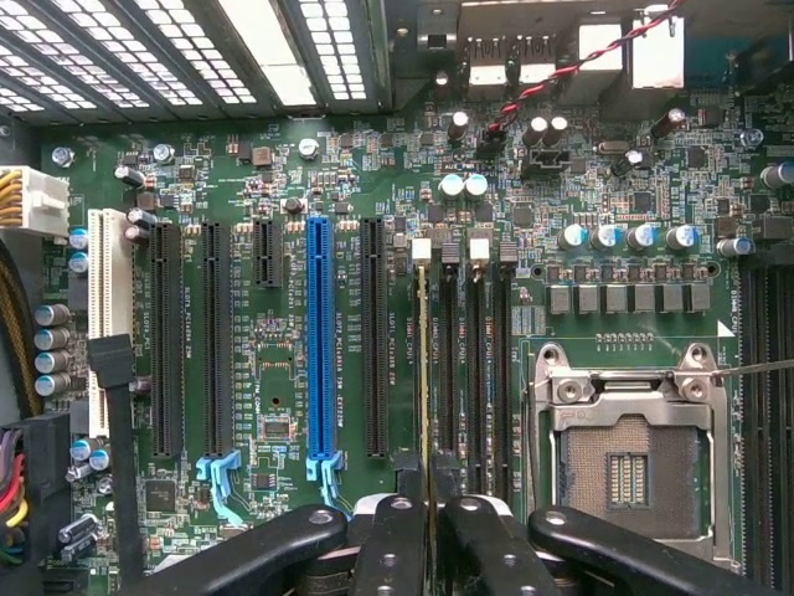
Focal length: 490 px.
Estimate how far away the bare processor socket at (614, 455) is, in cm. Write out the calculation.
Real size ≈ 7.6 cm
Edges: (529, 455), (728, 455)
Size in pixels = 728 − 529 = 199 px
Depth = focal length × real size / size in pixels = 490 × 7.6 / 199 = 18.7 cm
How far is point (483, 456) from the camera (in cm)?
18.6
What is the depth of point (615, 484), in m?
0.184
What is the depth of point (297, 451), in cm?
19.2
